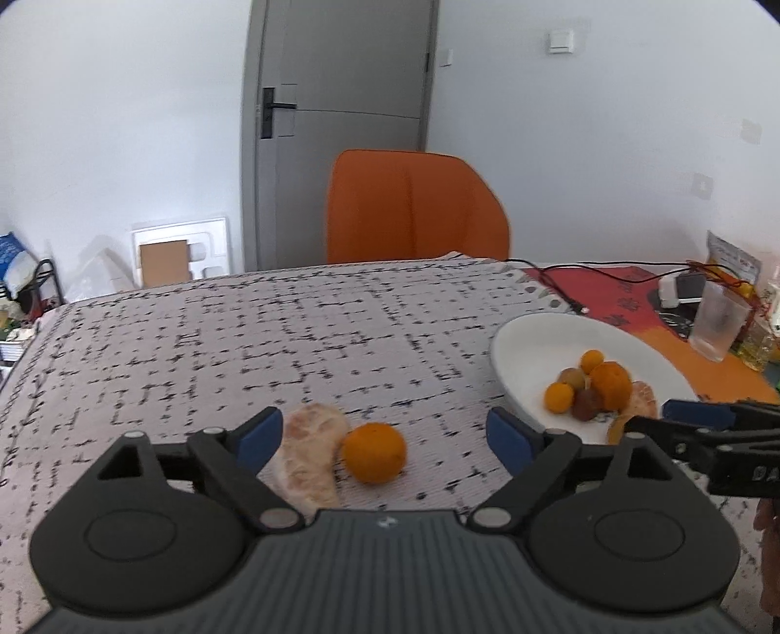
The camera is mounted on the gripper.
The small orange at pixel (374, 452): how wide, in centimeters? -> The small orange at pixel (374, 452): about 3.8 cm.
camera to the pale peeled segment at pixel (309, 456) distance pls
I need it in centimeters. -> The depth is 20.4 cm.
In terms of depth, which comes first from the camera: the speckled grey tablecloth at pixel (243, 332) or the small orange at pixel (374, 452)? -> The small orange is closest.
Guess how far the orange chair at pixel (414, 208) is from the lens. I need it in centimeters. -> Depth: 81.3 cm.
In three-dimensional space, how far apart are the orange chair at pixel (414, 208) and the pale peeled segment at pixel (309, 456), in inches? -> About 28.0 in.
